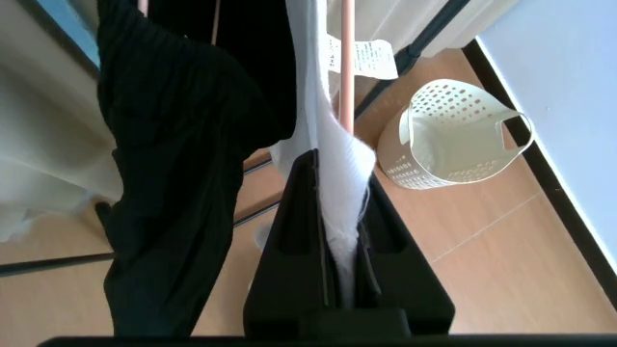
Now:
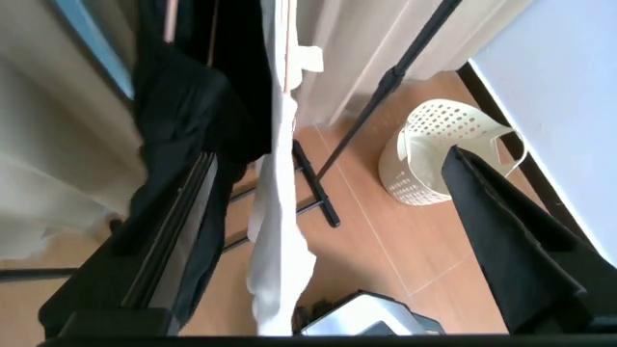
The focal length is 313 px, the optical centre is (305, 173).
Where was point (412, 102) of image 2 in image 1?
[415, 82]
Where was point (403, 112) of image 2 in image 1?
[405, 92]
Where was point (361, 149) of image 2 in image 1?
[362, 132]
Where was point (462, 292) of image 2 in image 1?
[457, 277]
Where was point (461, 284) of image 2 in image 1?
[456, 269]
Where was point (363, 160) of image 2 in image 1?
hidden
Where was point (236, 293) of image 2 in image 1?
[229, 277]
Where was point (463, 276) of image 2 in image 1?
[459, 261]
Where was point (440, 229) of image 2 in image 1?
[437, 214]
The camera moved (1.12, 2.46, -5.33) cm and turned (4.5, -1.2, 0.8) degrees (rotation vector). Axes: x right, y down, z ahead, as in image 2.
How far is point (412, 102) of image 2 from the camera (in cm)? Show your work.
Match in image 1: (415, 82)
Lens distortion: small
Without the rotation = (415, 82) rotated by (-4.5, 1.2, -0.8) degrees = (419, 106)
Shift in x = 419 − 412 = 7 px, too small to triangulate
Depth by eye ≈ 154.0 cm
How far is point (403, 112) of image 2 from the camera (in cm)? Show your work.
Match in image 1: (405, 92)
Lens distortion: small
Without the rotation = (405, 92) rotated by (-4.5, 1.2, -0.8) degrees = (410, 116)
Shift in x = 410 − 403 = 7 px, too small to triangulate
Depth by eye ≈ 151.5 cm
